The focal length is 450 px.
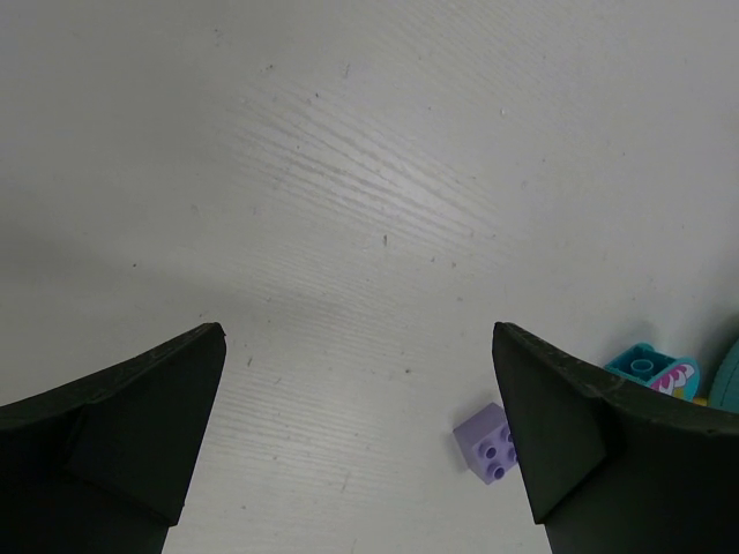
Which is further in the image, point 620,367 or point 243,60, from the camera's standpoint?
point 620,367

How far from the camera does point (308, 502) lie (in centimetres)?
23.7

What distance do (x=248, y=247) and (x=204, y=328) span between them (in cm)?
6.9

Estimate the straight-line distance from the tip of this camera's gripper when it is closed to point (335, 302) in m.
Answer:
0.074

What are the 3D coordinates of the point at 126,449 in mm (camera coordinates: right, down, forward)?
(-51, 34, 93)

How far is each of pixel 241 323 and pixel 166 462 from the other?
0.325 feet

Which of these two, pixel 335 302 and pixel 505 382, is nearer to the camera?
pixel 505 382

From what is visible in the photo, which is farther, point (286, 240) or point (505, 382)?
point (286, 240)

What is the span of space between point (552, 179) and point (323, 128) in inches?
5.43

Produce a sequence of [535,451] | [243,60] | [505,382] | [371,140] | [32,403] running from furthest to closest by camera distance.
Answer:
[371,140] > [243,60] > [505,382] > [535,451] > [32,403]

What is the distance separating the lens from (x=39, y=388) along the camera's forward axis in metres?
0.180

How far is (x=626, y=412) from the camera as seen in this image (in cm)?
7.4

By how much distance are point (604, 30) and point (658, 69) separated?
51mm

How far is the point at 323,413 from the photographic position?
0.757ft

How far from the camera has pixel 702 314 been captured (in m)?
0.339

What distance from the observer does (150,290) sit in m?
0.189

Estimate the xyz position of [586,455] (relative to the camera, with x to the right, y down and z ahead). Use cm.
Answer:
(4.1, 3.3, 8.6)

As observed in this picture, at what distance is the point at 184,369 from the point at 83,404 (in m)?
0.038

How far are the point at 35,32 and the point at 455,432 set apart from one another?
0.266 m

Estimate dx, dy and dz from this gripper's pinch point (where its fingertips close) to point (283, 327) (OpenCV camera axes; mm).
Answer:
(-36, 4, 64)

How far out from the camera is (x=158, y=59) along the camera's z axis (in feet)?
0.573

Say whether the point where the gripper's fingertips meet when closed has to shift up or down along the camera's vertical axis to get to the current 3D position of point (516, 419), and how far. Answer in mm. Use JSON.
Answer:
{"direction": "down", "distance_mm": 22}

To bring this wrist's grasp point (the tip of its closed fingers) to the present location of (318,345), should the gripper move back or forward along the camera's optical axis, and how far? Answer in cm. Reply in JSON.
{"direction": "forward", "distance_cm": 7.3}

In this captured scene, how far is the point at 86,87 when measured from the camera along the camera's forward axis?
167 mm

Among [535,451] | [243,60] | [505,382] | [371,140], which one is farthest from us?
[371,140]

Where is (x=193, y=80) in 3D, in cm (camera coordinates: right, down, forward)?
(-7.2, -8.2, 18.0)

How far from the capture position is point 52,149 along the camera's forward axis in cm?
16.7
